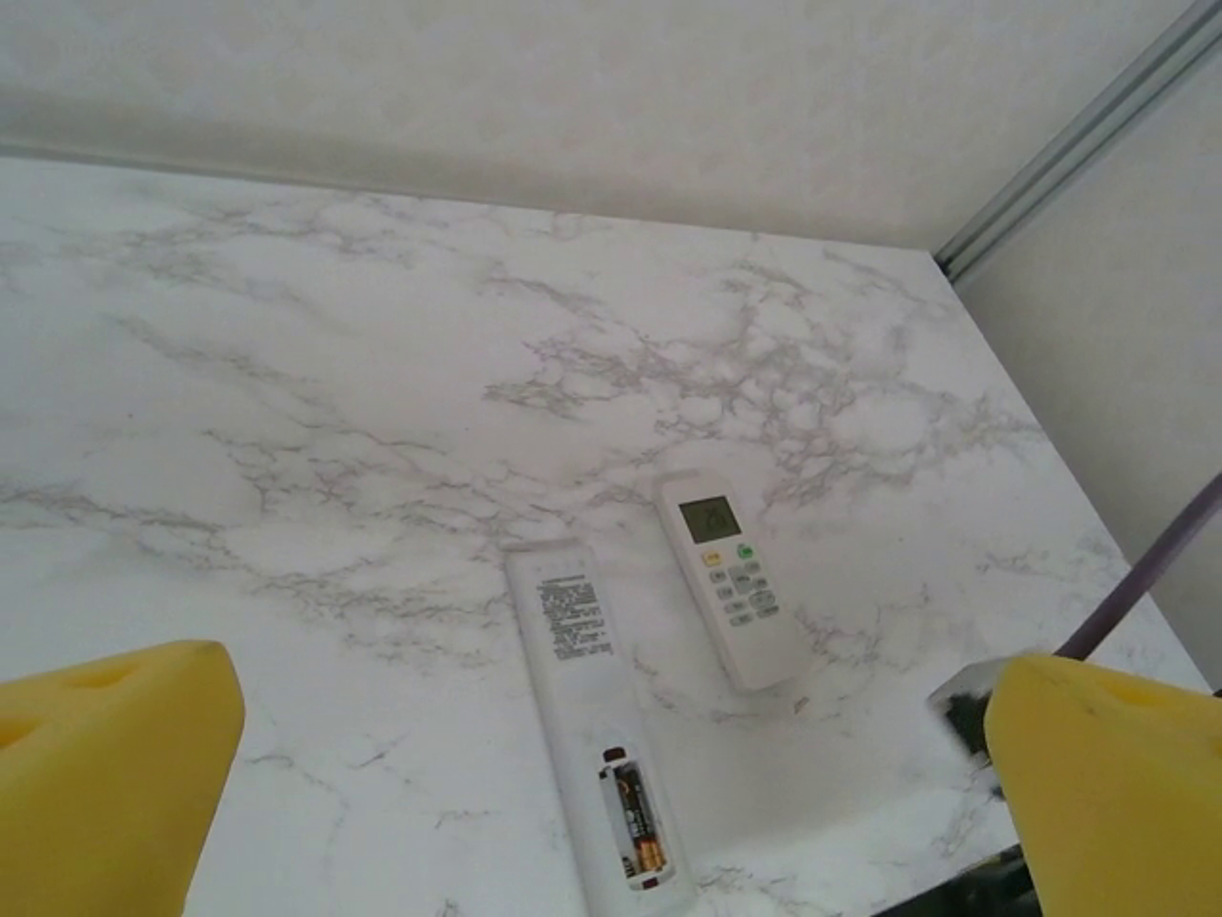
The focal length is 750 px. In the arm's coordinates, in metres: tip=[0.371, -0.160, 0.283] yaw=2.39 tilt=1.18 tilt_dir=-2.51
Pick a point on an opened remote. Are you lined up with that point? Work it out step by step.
Opened remote: pixel (569, 660)
Going straight down, the gripper lands at: (334, 887)
Gap right in the picture ≈ 0.086 m
Gap up in the picture ≈ 0.103 m
Picture right, in the arm's axes = (cos(yaw), sin(yaw)) = (cos(2.39), sin(2.39)) = (-0.731, 0.683)
Picture up, in the arm's axes = (-sin(yaw), cos(yaw)) = (-0.683, -0.731)
Move = gap right * picture right + gap up * picture up = 0.086 * (-0.731, 0.683) + 0.103 * (-0.683, -0.731) = (-0.133, -0.017) m
New position = tip + move = (0.371, -0.160) + (-0.133, -0.017) = (0.238, -0.177) m
Distance to move = sqrt((-0.133)^2 + (-0.017)^2) = 0.134 m
Lined up (within 0.02 m)? 0.134 >= 0.02, so no
